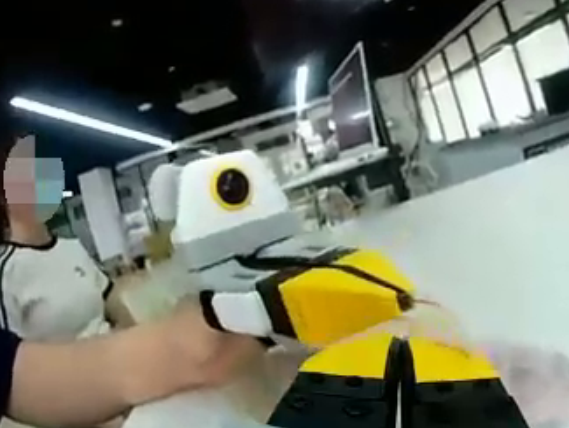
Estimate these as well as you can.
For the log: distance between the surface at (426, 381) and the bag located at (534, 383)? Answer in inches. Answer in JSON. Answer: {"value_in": 4.1}
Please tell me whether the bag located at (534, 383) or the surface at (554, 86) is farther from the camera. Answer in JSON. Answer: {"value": "surface at (554, 86)"}
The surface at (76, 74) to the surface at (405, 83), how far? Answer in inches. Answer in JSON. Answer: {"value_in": 165.1}
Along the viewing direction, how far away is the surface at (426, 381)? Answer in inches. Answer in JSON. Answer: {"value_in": 3.2}
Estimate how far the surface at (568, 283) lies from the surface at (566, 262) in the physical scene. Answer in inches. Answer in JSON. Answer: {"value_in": 1.5}
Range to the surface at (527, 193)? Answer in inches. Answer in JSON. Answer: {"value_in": 18.7}
